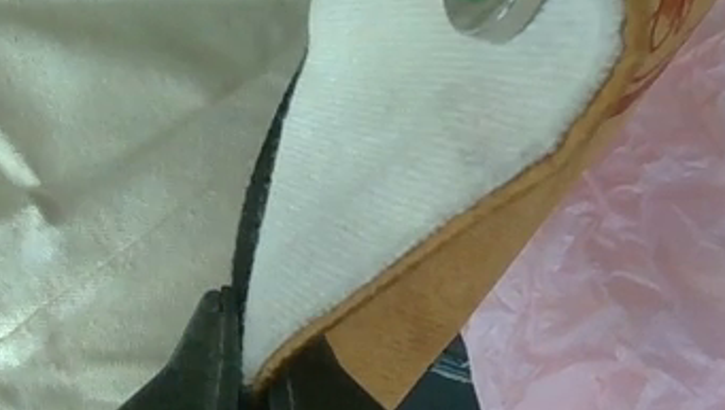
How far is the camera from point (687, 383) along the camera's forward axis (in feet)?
0.886

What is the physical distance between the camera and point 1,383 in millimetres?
169

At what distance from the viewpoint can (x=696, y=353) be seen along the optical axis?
26.9 centimetres

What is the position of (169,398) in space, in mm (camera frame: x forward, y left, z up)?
(97, 21, -21)

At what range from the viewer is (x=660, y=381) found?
0.897 ft

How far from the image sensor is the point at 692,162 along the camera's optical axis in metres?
0.278

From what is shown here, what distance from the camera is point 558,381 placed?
0.295 meters

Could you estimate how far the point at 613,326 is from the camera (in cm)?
27.9

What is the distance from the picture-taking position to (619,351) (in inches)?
10.98

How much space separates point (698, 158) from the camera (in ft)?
0.913
